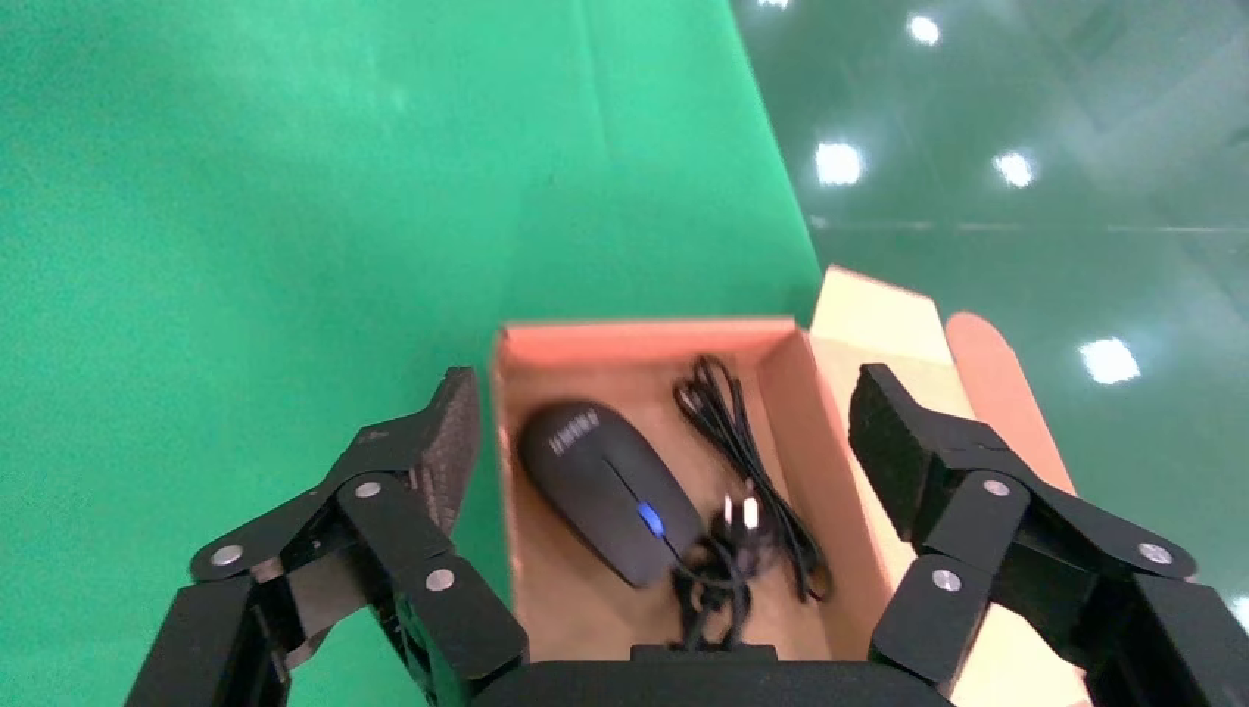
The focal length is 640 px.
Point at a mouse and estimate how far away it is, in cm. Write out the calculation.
Pixel: (600, 475)
Endpoints: (541, 408), (678, 562)
Apparent size = sqrt((678 - 541)^2 + (562 - 408)^2) = 206 px
Actual size ≈ 10.5 cm
Depth = focal length * actual size / apparent size = 640 * 10.5 / 206 = 32.6 cm
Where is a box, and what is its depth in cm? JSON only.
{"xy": [613, 361], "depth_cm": 37.6}
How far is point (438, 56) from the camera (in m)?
0.454
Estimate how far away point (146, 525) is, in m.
0.276
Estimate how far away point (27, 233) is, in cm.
31.3
